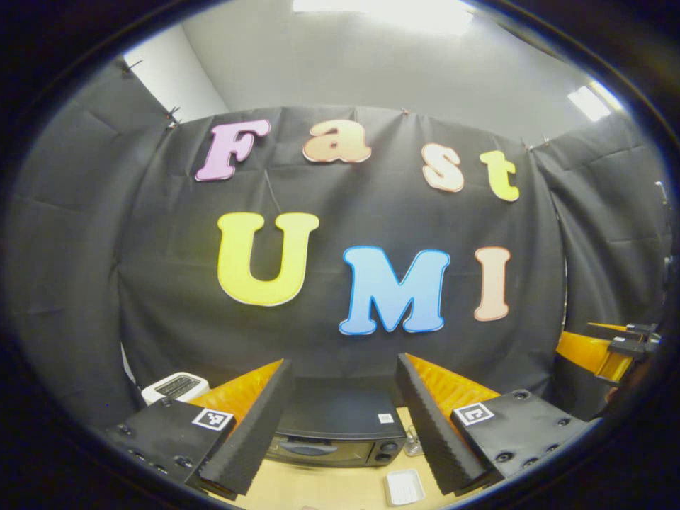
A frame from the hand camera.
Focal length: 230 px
(1) What's the length of the vector from the surface at (497, 246) to the surface at (394, 302)? Measure in centimetres. Just the number.
Solution: 50.9
(2) Work out how far the surface at (497, 246) is from the camera's viewpoint. Measure in centimetres. Just the number.
Solution: 74.9
(3) More than 200cm between the camera and the surface at (248, 219)? Write 1 for yes and 0 for no.
Solution: 0
